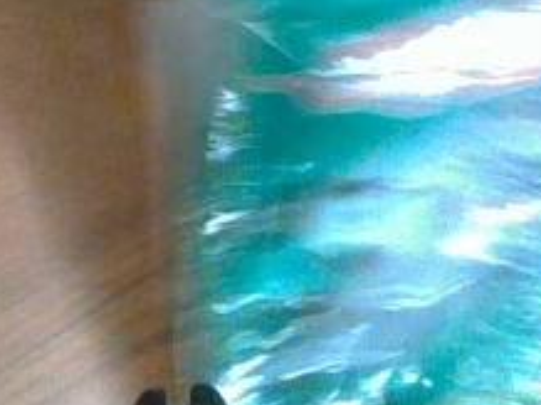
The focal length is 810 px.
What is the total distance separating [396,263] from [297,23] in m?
0.089

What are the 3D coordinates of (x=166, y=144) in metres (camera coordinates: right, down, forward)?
(-0.031, -0.017, 0.234)

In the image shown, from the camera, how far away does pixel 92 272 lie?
0.220m

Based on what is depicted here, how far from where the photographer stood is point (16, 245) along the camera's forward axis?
20.4 centimetres

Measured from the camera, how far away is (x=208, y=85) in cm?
24.0

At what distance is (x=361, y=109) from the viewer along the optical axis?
0.274 meters

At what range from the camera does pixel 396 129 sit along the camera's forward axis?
283 millimetres

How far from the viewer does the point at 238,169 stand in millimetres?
246

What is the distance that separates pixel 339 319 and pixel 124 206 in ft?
0.274

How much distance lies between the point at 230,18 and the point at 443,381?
0.152 meters

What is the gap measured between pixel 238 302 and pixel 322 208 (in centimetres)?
4.3

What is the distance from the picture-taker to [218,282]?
0.792 ft

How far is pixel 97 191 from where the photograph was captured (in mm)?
220

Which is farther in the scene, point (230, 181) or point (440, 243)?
point (440, 243)

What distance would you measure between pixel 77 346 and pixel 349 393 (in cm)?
9.6

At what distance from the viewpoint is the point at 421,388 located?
0.959ft

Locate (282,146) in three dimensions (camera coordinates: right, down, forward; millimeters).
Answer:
(3, -18, 255)

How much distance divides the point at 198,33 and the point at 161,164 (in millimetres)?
41

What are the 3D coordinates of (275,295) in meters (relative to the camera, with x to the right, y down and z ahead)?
(0.001, 0.028, 0.251)
